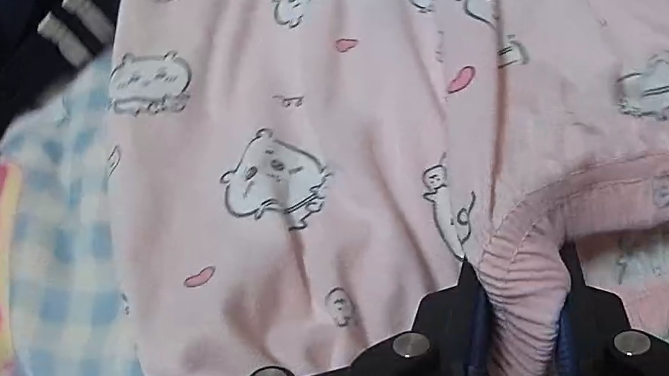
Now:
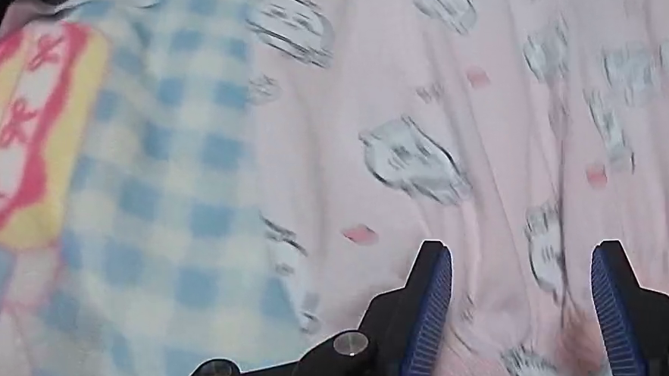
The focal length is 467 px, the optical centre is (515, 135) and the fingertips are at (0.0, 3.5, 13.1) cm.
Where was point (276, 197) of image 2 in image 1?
[120, 268]
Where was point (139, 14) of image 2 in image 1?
[51, 132]
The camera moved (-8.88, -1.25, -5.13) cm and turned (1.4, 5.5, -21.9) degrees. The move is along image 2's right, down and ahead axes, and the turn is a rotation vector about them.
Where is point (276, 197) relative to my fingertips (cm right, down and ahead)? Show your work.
Match in image 1: (120, 268)
Lens distortion: too large to triangulate
Depth ≈ 12.8 cm
Right of the camera ≈ -7.3 cm
Down from the camera ≈ 1.9 cm
Offset = (right, down, depth) − fingertips = (-7.3, 1.9, 12.8) − (0.0, 3.5, 13.1) = (-7.3, -1.6, -0.3) cm
Would closing now pinch that exact spot? no
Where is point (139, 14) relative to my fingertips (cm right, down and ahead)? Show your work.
Match in image 1: (51, 132)
Lens distortion: too large to triangulate
Depth ≈ 14.0 cm
Right of the camera ≈ -15.4 cm
Down from the camera ≈ -4.9 cm
Offset = (right, down, depth) − fingertips = (-15.4, -4.9, 14.0) − (0.0, 3.5, 13.1) = (-15.4, -8.4, 0.9) cm
Would closing now pinch that exact spot? no
